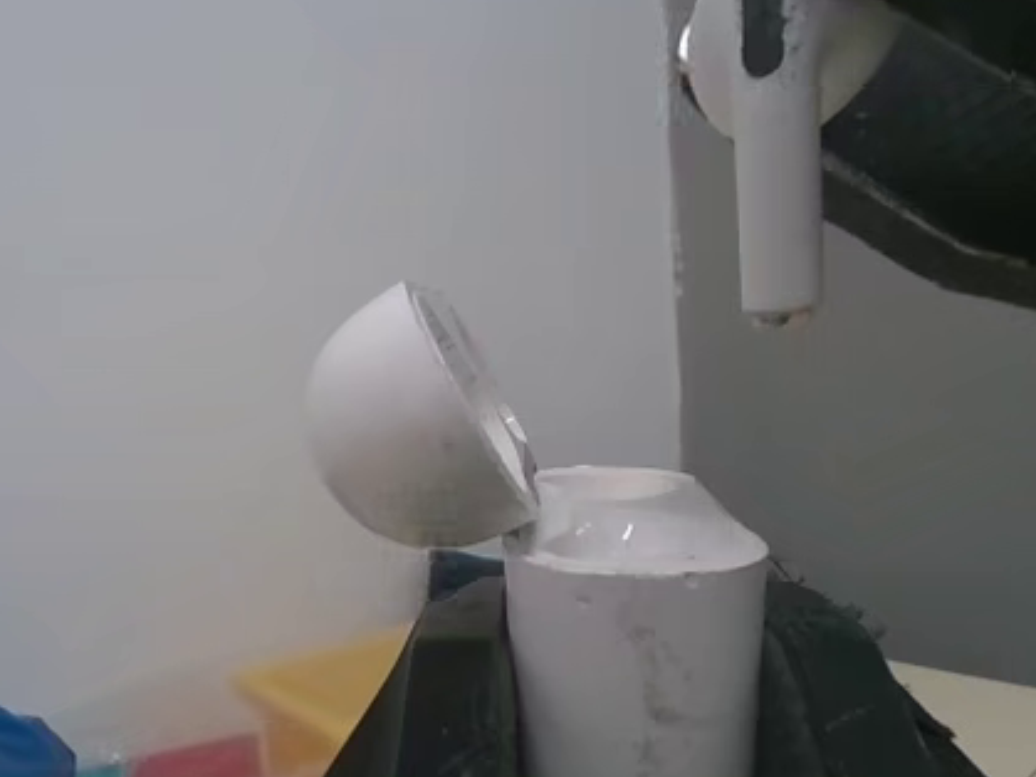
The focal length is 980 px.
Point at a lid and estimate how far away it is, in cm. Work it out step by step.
Pixel: (419, 446)
Edge pixels: (346, 319), (473, 543)
Size in pixels = √((473 - 346)² + (543 - 319)²) = 257 px
Real size ≈ 2.0 cm
Depth = focal length × real size / size in pixels = 980 × 2.0 / 257 = 7.6 cm
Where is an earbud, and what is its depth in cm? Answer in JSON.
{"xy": [780, 40], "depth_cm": 7.2}
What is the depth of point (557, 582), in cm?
7.2
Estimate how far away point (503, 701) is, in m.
0.072
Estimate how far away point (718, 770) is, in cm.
7.5
